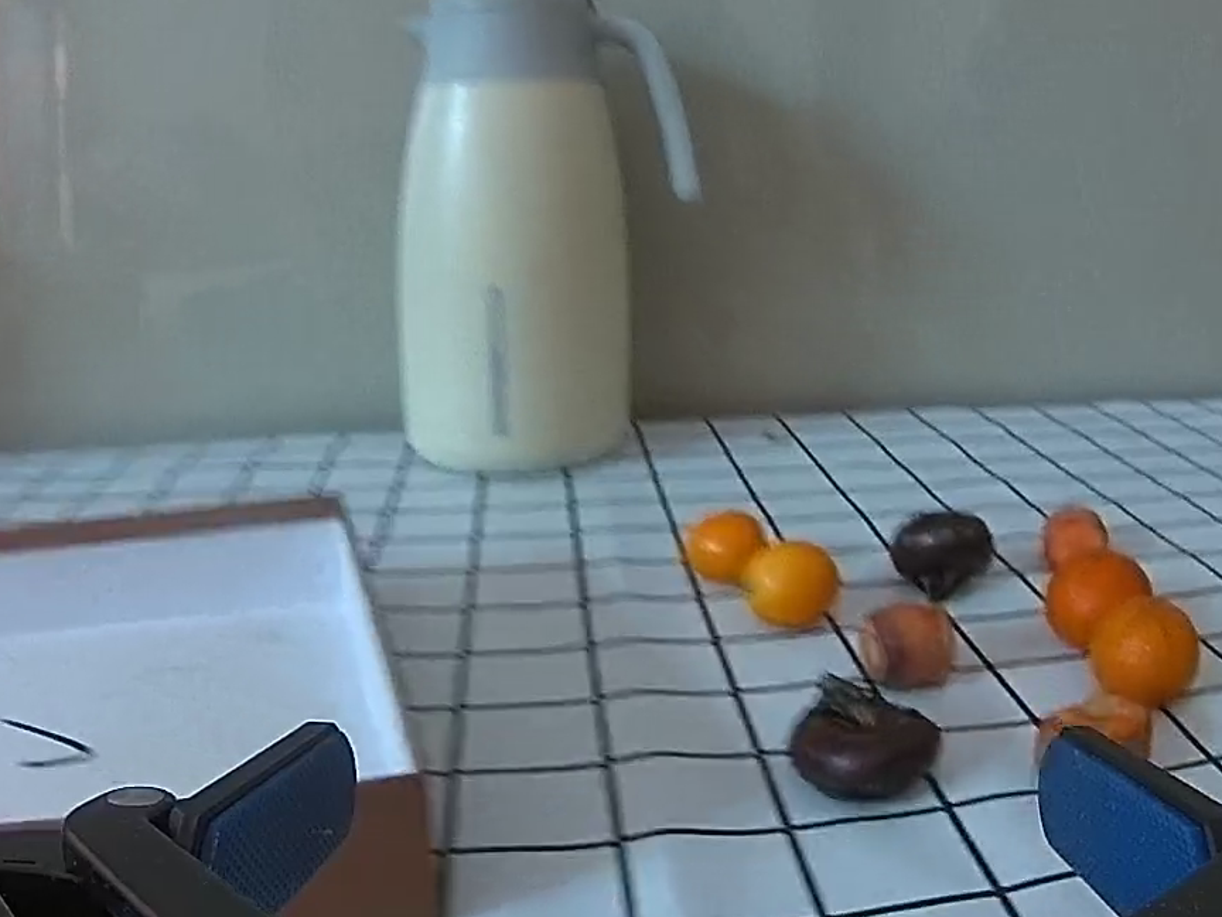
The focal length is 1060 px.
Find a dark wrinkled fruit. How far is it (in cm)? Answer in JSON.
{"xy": [853, 743], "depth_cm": 29.1}
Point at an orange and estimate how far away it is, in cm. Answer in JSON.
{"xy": [1143, 654], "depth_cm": 32.8}
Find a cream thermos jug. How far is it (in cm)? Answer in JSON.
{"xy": [515, 239], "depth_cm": 54.4}
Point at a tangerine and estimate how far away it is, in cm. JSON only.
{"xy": [719, 546], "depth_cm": 43.6}
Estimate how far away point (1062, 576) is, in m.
0.382
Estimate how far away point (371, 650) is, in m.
0.306
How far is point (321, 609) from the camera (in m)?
0.404
